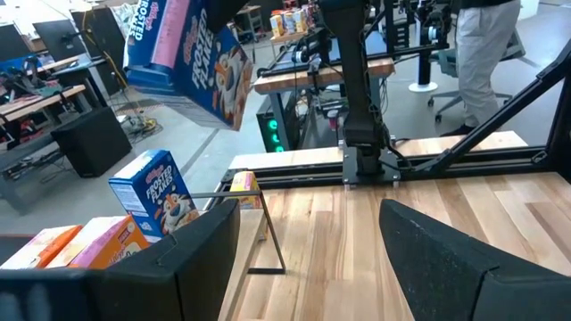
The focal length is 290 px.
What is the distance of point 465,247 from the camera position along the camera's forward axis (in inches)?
2.68

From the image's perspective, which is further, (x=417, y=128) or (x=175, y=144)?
(x=175, y=144)

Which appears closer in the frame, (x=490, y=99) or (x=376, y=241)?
(x=376, y=241)

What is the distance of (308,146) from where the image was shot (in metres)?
2.367

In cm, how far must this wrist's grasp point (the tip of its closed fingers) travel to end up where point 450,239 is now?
4.8

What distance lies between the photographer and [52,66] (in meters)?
3.607

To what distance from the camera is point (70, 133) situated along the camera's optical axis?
2831mm

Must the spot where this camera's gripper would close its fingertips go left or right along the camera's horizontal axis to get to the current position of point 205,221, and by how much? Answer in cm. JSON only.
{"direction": "left", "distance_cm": 3.4}

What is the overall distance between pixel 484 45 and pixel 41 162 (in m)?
4.188

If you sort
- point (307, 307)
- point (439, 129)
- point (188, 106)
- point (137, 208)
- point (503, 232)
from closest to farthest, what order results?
point (188, 106) < point (137, 208) < point (307, 307) < point (503, 232) < point (439, 129)

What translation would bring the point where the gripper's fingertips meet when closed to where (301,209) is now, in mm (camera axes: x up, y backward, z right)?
(-84, -536, 21)

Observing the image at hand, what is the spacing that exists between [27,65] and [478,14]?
459.9 centimetres

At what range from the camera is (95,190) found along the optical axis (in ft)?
9.258

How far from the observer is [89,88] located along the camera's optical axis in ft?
11.508

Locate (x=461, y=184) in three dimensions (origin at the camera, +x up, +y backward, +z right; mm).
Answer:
(-45, -606, 368)

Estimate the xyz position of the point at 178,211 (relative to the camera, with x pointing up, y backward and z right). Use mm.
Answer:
(-68, -403, -152)

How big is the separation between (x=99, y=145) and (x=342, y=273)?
3365 millimetres

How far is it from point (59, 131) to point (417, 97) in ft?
12.185

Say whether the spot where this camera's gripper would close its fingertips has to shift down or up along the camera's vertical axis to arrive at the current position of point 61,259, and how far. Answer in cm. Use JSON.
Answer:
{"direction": "down", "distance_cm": 5.9}

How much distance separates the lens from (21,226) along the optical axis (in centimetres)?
252.4

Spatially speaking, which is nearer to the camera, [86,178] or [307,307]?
[307,307]

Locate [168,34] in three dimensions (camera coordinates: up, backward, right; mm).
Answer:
(77, -172, -71)

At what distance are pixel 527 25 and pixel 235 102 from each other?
5.763 meters

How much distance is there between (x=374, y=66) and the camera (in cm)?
132.2

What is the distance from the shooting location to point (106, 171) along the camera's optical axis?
10.297ft

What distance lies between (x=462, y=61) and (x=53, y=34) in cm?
459.8

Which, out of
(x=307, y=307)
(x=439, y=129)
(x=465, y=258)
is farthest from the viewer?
(x=439, y=129)
